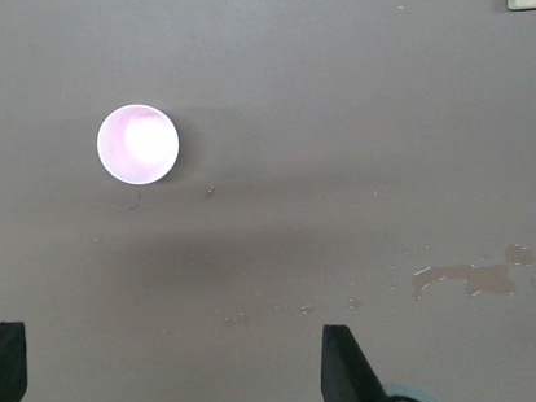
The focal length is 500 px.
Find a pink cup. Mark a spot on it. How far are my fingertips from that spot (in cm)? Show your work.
Where the fingertips would meet: pixel (177, 335), depth ≈ 16.4 cm
Pink cup: pixel (136, 136), depth ≈ 54.5 cm
Ahead = object depth − fingertip depth = 54.5 − 16.4 = 38.1 cm
Right of the fingertips ≈ -6.8 cm
Down from the fingertips ≈ -7.2 cm
Total distance = √(ahead² + right² + down²) = √(38.1² + (-6.8)² + (-7.2)²) = 39.4 cm
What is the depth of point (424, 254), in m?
0.567
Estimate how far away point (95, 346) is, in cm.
59.0
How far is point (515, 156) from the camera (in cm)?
55.0
